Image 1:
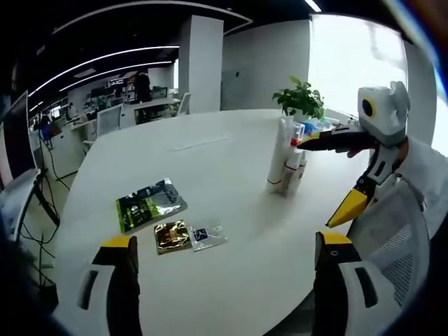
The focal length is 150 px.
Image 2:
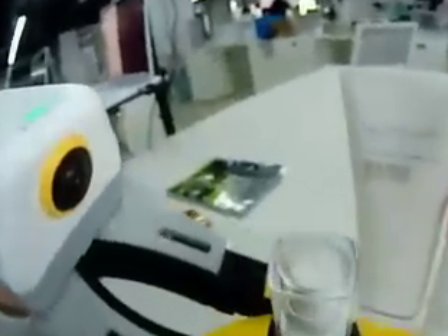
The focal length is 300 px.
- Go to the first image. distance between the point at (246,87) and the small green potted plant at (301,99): 259 centimetres
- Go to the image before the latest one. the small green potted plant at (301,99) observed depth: 84 centimetres
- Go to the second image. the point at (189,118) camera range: 336 centimetres
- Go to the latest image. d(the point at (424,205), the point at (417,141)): 3 centimetres
